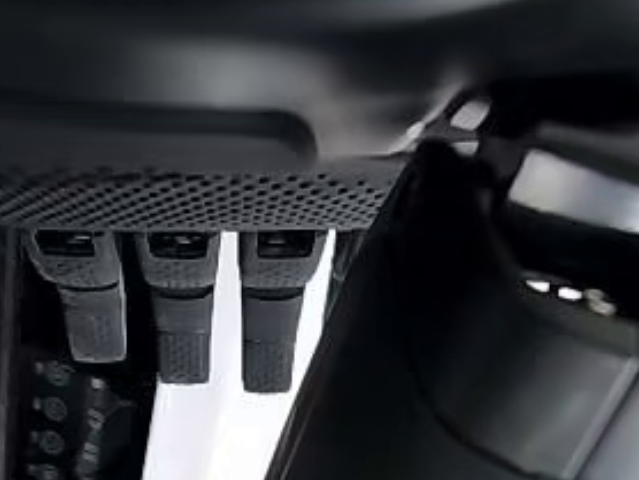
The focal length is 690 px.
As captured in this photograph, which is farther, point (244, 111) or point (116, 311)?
point (116, 311)

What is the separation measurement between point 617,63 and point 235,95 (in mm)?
28

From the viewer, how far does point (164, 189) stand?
86mm

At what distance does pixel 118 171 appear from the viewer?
71 mm

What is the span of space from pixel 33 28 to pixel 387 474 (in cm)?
5.0

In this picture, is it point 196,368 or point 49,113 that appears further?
point 196,368

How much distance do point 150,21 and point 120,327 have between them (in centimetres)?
13.3

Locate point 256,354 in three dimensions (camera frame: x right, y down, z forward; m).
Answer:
(-0.017, 0.032, 0.189)

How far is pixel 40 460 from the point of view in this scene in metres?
0.427

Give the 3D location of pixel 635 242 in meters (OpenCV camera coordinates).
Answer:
(0.026, 0.001, 0.062)

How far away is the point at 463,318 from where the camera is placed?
0.061m

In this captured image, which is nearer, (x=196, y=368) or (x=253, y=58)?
(x=253, y=58)

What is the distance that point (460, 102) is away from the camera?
0.197ft

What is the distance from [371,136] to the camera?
0.062 m

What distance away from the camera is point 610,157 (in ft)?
0.198

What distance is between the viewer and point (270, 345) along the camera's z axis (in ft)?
0.608

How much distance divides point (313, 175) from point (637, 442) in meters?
0.045

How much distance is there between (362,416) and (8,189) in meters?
0.054

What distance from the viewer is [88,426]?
0.415 m

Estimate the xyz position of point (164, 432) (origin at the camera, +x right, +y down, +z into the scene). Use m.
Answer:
(-0.086, 0.107, 0.371)

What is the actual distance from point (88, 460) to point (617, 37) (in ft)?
1.411
